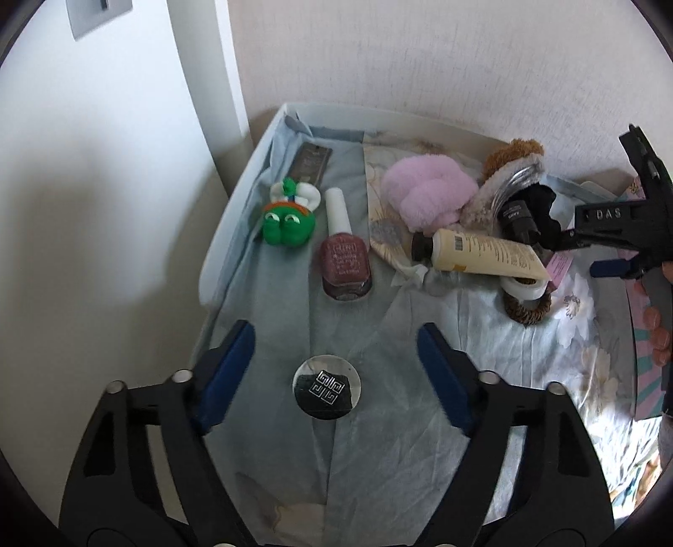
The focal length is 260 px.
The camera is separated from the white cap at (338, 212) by 19.6 centimetres.
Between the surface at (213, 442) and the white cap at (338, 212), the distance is 18.2 centimetres.
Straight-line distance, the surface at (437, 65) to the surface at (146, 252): 28.7 centimetres.
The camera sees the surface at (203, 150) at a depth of 20.2 centimetres.
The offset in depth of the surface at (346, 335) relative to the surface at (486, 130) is -5.2 centimetres.
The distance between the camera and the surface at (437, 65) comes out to 16.6 centimetres.
